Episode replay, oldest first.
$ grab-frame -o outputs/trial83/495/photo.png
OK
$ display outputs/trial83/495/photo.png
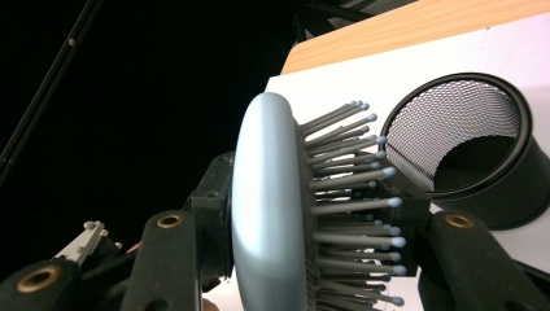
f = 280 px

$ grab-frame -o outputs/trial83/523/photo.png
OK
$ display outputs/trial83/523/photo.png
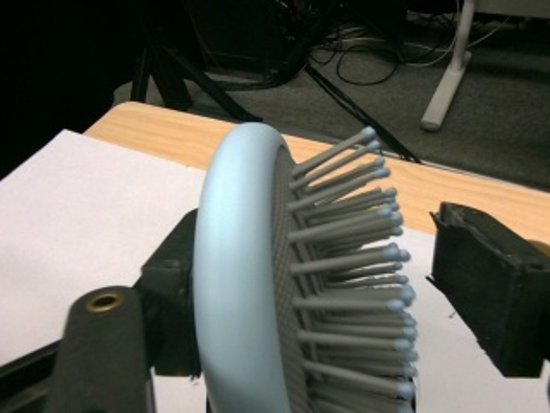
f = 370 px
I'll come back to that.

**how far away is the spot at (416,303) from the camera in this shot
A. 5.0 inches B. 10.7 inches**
B

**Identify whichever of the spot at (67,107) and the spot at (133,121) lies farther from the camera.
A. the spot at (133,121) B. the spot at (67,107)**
B

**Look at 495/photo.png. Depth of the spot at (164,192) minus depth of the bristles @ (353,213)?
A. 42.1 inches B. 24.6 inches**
A

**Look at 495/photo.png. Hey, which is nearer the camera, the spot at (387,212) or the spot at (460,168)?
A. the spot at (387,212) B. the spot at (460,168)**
A

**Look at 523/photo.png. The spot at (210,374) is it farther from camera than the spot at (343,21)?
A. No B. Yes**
A

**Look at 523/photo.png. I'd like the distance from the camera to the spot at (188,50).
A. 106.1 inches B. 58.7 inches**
B

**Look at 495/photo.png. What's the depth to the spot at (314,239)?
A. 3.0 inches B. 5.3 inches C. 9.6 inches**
A

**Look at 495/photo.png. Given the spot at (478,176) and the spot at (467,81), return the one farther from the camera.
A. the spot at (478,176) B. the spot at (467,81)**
A

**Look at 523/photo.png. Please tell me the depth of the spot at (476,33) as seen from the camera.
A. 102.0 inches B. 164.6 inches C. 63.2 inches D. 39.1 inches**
C

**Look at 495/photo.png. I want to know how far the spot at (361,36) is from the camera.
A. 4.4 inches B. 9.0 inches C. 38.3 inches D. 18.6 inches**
D

